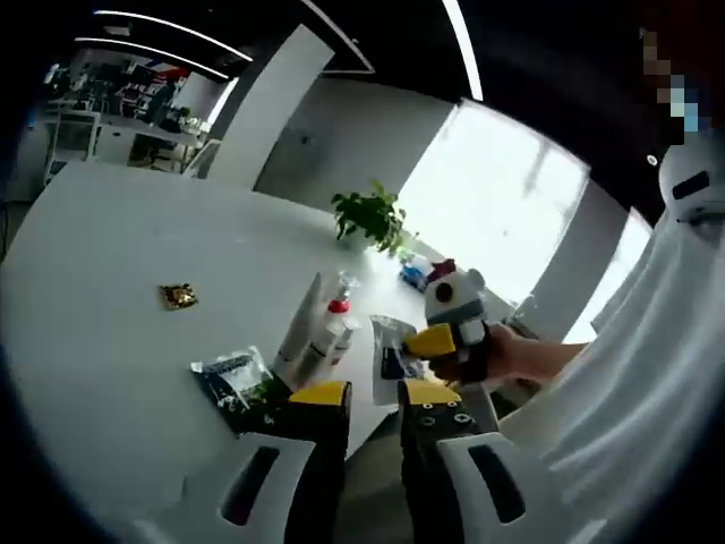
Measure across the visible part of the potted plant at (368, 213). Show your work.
Real span ≈ 36.8 cm
Opposite edges: (333, 203), (402, 223)
Apparent span = √((402 - 333)² + (223 - 203)²) = 72 px
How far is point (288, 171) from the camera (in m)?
3.198
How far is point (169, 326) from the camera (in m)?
0.260
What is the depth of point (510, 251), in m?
2.168
